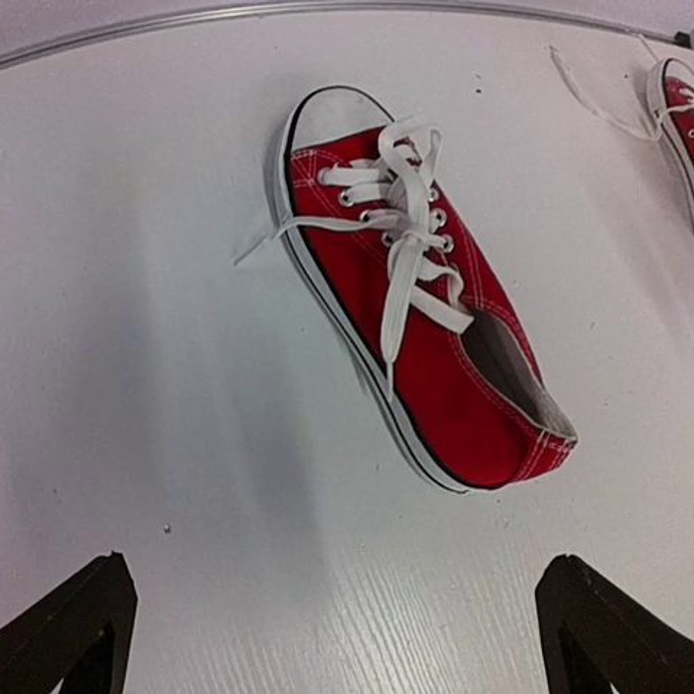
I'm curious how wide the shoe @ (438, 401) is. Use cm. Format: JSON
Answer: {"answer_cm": 8.3}
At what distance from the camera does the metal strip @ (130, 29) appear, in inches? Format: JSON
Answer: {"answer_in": 13.4}
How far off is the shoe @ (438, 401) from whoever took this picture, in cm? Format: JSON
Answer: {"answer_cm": 22.0}
